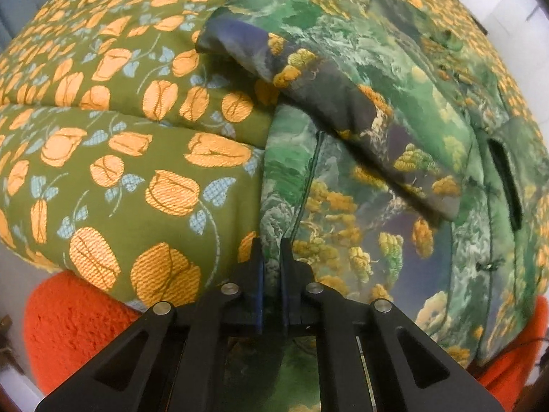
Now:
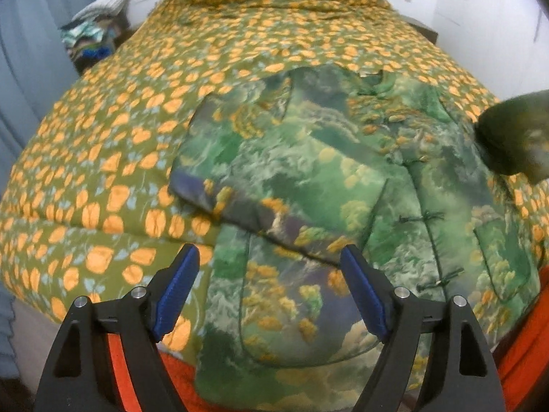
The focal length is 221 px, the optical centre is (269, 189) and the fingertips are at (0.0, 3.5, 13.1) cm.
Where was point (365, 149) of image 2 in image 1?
[443, 91]
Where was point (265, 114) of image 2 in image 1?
[351, 1]
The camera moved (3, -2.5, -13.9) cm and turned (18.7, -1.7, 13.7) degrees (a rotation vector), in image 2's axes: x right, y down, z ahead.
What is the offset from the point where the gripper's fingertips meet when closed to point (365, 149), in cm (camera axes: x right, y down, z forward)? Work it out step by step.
Match in image 1: (443, 91)
Lens distortion: too large to triangulate
Estimated depth ≈ 31.0 cm
Right of the camera ≈ 14.7 cm
Down from the camera ≈ -6.1 cm
From the fingertips = (right, down, depth) − fingertips = (14.7, -6.1, 31.0) − (0.0, 3.5, 13.1) = (14.7, -9.6, 17.9) cm
Would closing now pinch that exact spot? no
